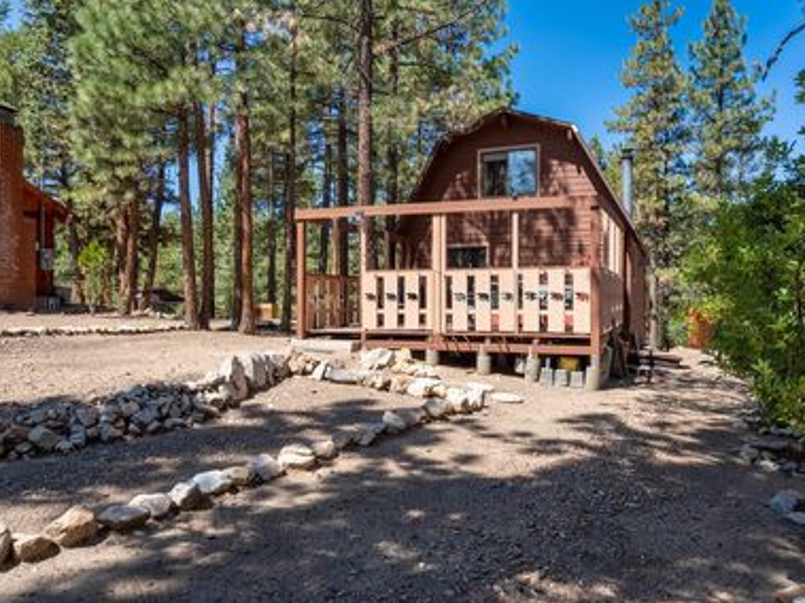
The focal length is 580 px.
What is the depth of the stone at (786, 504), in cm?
443.0
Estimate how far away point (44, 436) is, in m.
5.012
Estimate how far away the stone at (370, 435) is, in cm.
558.2
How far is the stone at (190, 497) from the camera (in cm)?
402.7
